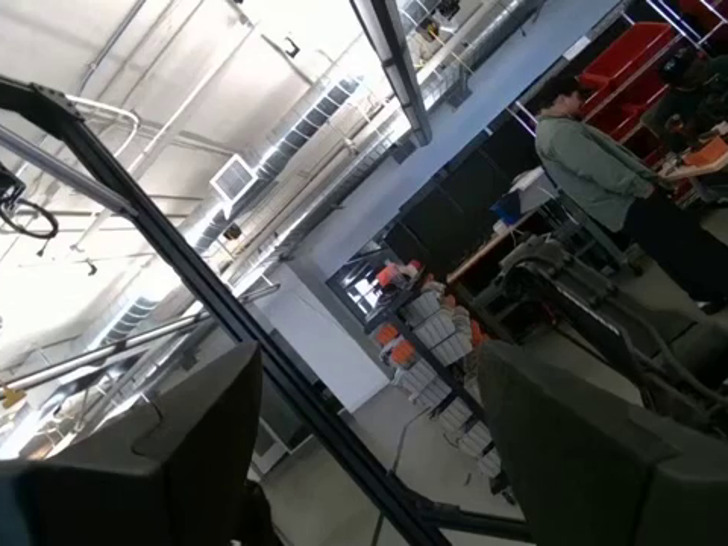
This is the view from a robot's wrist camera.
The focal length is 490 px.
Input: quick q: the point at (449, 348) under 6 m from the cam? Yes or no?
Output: yes
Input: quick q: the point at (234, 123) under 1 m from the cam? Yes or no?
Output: no
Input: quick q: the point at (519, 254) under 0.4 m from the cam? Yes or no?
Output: no
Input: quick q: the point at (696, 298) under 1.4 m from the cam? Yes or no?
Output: no
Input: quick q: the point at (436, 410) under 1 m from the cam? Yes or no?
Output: no
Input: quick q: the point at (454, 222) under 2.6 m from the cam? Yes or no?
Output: no
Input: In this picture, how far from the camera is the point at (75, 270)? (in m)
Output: 3.4 m
